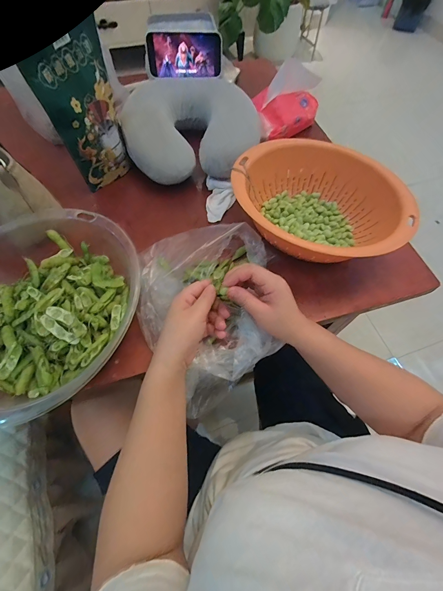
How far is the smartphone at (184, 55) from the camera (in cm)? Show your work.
Edges: (146, 54), (222, 54)
Real span across the line of sight ≈ 15.1 cm
Apparent span = 222 - 146 = 76 px
Focal length ≈ 280 px
Depth = focal length · real span / apparent span = 280 · 15.1 / 76 = 55.6 cm
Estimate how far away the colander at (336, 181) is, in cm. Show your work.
Edges: (237, 201), (416, 201)
Real span across the line of sight ≈ 29.4 cm
Apparent span = 416 - 237 = 179 px
Depth = focal length · real span / apparent span = 280 · 29.4 / 179 = 46.0 cm
